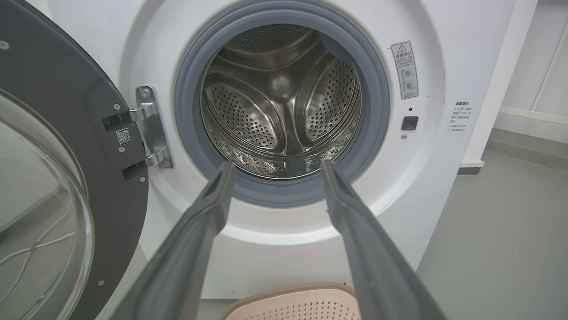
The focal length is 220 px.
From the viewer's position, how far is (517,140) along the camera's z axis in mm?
1242

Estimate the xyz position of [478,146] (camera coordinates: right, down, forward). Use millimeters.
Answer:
(947, -42, 1014)

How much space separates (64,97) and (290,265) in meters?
0.465

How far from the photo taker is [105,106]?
0.873 feet

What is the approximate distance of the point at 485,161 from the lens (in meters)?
1.152

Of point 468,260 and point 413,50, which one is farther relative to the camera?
point 468,260

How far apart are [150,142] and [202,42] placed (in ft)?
0.602

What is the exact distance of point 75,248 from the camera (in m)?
0.240

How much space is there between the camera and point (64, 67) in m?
0.223

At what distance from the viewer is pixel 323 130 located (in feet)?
2.501

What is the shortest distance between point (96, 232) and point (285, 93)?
0.582 metres

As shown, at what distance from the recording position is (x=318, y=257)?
45.9cm

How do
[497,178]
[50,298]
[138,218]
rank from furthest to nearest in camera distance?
[497,178]
[138,218]
[50,298]

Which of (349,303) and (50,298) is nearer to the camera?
(50,298)

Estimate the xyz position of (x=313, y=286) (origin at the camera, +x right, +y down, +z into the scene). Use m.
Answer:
(0.064, 0.270, 0.443)

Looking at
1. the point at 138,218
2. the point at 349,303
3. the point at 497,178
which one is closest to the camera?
the point at 138,218

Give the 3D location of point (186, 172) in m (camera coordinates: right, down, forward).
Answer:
(-0.171, 0.032, 0.392)

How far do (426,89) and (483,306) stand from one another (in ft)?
1.958

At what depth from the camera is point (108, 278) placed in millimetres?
304

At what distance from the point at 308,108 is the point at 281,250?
0.457m

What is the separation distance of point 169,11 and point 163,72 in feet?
0.267

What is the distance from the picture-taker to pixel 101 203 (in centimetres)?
27.9

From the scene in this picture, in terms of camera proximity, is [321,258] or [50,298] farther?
[321,258]
